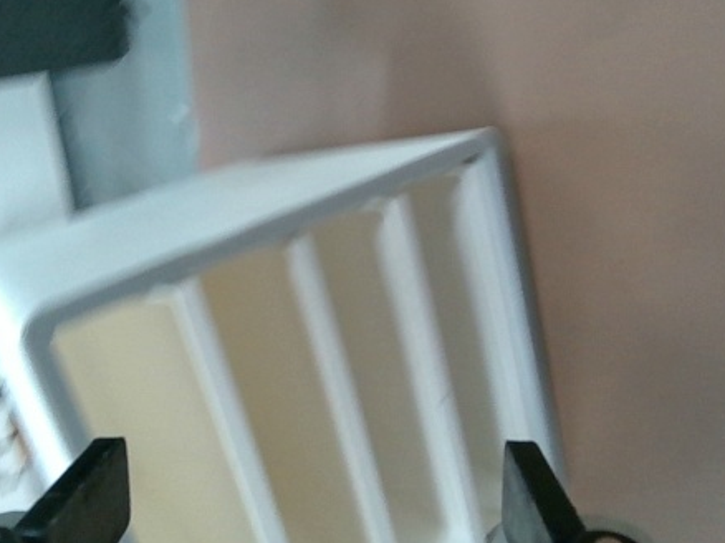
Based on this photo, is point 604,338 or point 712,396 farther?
point 604,338

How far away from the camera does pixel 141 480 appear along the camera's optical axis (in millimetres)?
324

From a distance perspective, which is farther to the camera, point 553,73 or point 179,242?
point 553,73

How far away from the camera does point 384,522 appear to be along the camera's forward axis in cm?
38.3

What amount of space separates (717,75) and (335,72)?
300mm

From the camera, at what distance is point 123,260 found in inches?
11.98

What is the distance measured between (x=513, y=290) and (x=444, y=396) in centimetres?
8.4

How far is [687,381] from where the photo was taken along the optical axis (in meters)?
0.37

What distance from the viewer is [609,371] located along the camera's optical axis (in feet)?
1.33

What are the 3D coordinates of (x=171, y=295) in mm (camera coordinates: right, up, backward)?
(-85, -11, -287)

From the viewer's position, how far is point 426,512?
434 mm

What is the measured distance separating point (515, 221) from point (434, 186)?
0.06 meters

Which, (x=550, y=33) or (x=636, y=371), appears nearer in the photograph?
(x=550, y=33)

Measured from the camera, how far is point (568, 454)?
1.520ft

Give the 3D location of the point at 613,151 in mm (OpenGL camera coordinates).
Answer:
(138, 66, -351)

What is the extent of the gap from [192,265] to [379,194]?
115 millimetres

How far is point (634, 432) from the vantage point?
1.342 ft
